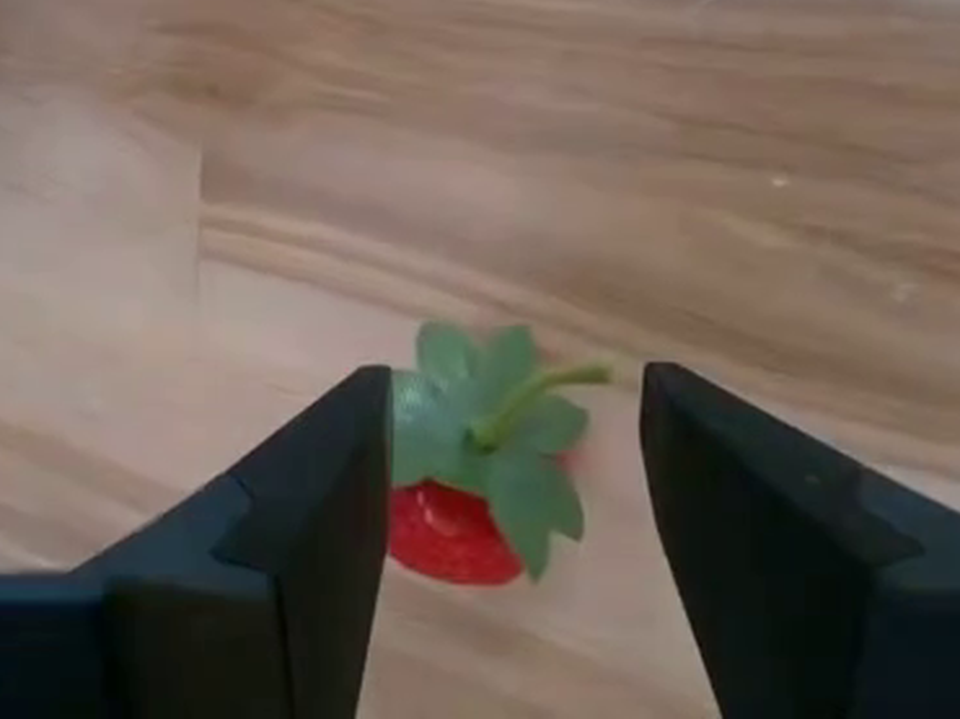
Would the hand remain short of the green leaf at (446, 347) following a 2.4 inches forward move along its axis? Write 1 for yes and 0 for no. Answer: 0
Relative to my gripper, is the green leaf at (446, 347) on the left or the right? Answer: Left.
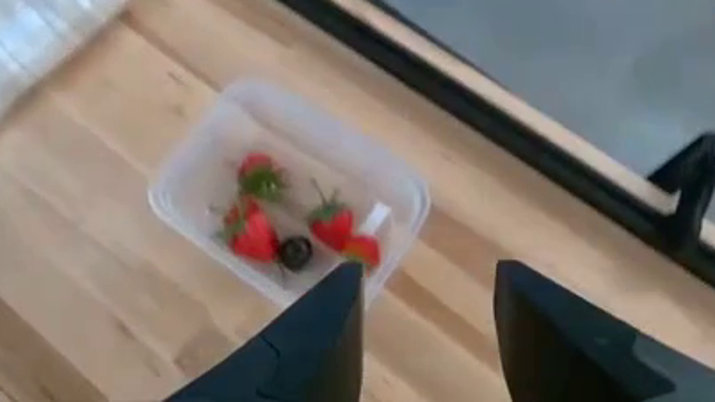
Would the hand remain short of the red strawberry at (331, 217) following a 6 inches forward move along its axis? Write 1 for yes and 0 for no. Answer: 1
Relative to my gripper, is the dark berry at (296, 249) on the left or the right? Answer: Left.
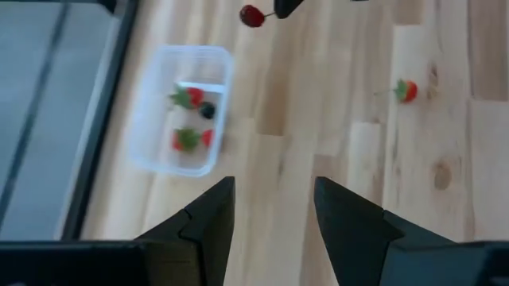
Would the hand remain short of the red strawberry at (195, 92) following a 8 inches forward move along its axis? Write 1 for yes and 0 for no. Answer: 1
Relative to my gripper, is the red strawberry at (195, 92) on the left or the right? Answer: Left.
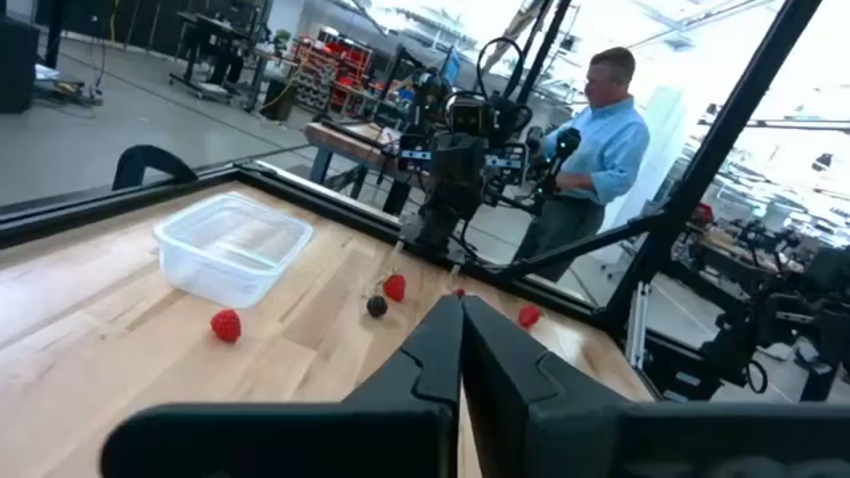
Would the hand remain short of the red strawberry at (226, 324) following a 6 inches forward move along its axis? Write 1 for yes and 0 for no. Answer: 1
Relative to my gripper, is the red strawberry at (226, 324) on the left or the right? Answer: Left.
